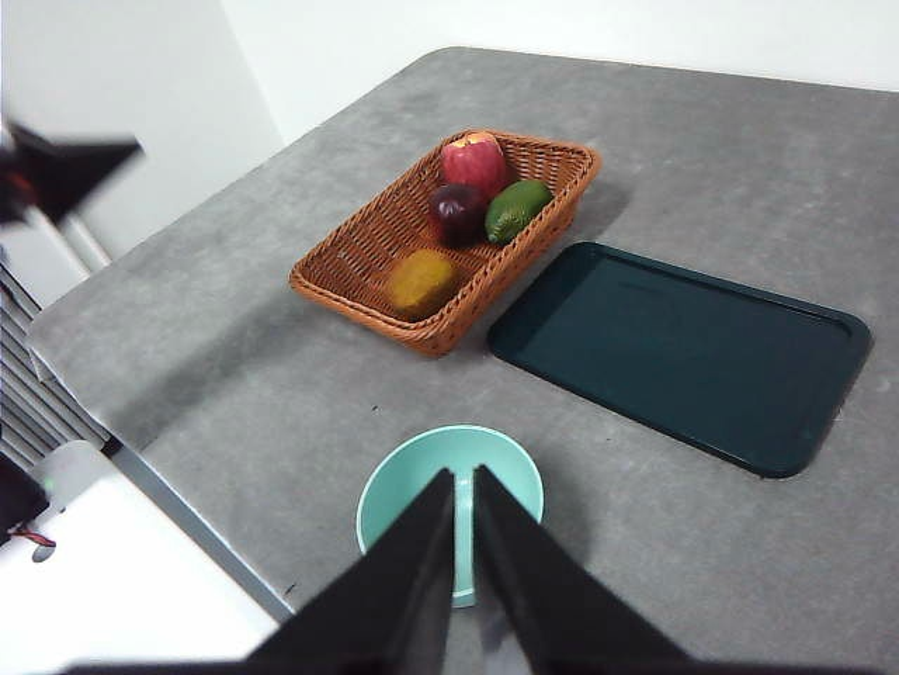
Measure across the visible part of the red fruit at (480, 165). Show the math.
Actual span ≈ 6.5 cm
Edge pixels: (443, 172), (504, 162)
Span in pixels = √((504 - 443)² + (172 - 162)²) = 62 px
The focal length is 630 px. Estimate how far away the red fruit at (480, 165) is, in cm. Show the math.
Depth = focal length · actual span / span in pixels = 630 · 6.5 / 62 = 66.0 cm
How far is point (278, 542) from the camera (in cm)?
46.9
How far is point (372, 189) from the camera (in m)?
0.796
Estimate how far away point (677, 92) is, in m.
0.791
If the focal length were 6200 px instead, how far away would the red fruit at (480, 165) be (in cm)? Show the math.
Depth = focal length · actual span / span in pixels = 6200 · 6.5 / 62 = 650.0 cm
